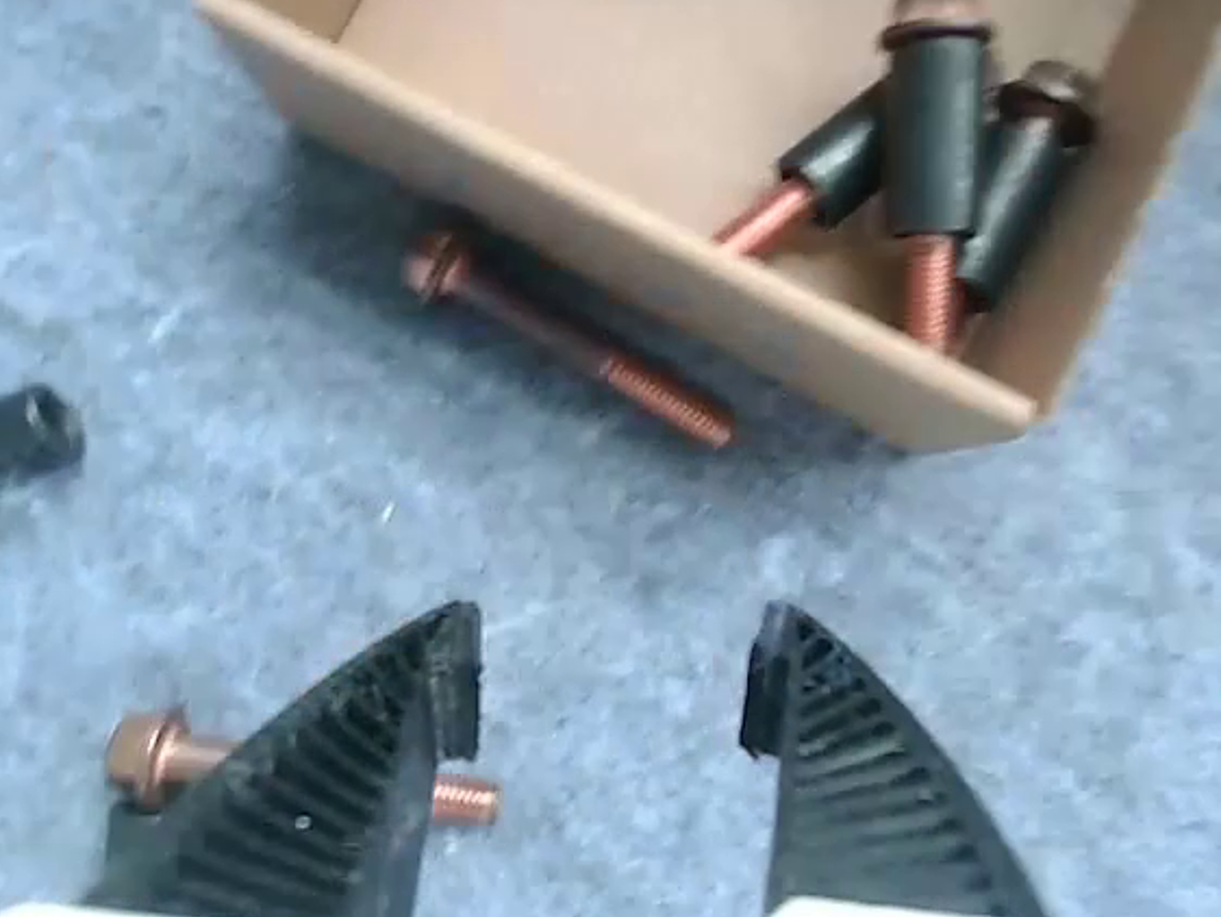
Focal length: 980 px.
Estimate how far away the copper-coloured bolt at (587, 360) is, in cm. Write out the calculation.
Real span ≈ 7.3 cm
Endpoints: (414, 252), (722, 444)
Apparent span = √((722 - 414)² + (444 - 252)²) = 363 px
Depth = focal length · real span / apparent span = 980 · 7.3 / 363 = 19.7 cm
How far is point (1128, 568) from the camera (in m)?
0.199
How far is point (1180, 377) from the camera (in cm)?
20.3
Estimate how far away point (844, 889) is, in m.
0.080
